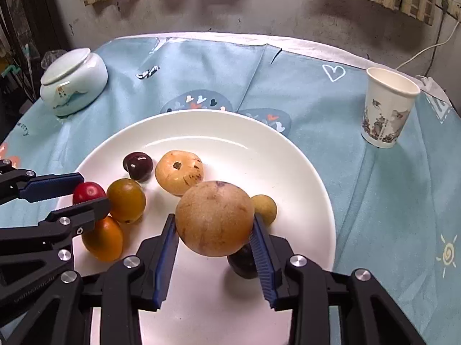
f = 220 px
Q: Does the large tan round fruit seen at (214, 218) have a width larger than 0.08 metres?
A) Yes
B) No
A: B) No
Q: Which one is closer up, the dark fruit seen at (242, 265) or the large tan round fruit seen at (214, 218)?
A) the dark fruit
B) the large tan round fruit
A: B) the large tan round fruit
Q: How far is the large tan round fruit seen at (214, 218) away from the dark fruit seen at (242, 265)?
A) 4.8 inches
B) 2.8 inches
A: B) 2.8 inches
